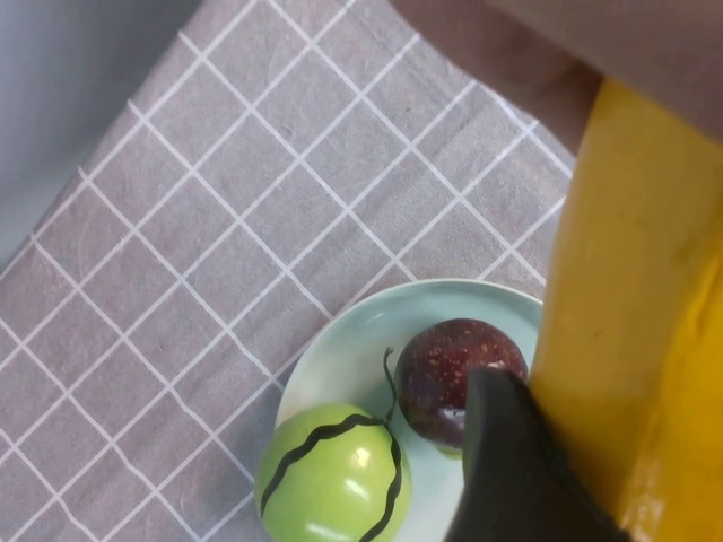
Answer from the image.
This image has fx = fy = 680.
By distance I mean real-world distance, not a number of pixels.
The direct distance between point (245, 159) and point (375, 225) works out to 8.8 centimeters.
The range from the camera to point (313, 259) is 39.5 centimeters.
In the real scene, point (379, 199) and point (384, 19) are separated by 10.2 centimeters, point to point.
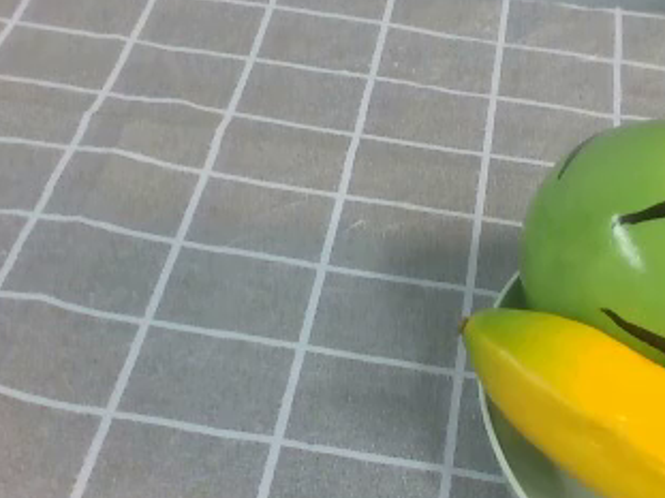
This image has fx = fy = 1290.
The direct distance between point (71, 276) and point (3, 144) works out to 8.2 centimeters.
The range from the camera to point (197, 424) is 38.4 centimeters.
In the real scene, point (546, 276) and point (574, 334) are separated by 2.4 centimeters, point to point.
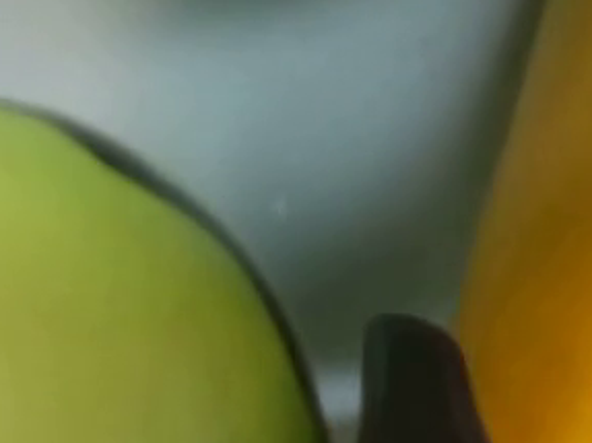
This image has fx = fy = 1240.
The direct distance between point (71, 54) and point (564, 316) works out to 6.4 centimeters.
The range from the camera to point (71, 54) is 14.2 centimeters.
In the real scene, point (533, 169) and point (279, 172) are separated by 4.0 centimeters, point to point.
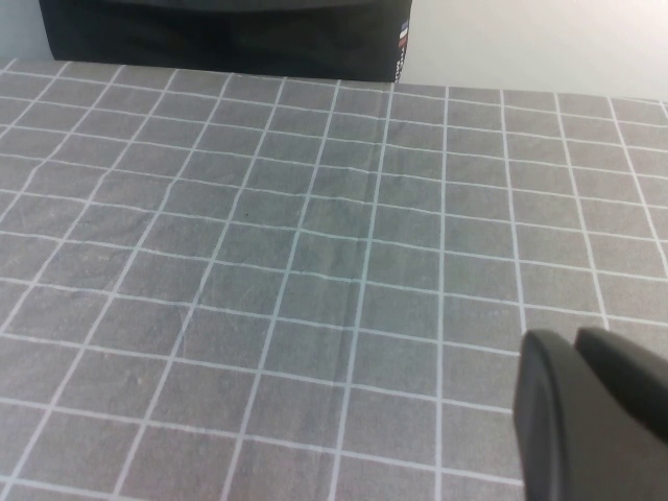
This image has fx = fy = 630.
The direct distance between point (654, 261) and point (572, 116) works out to 20.8 centimeters.
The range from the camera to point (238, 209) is 50.9 centimeters.
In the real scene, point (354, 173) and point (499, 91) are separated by 22.0 centimeters, point to point.
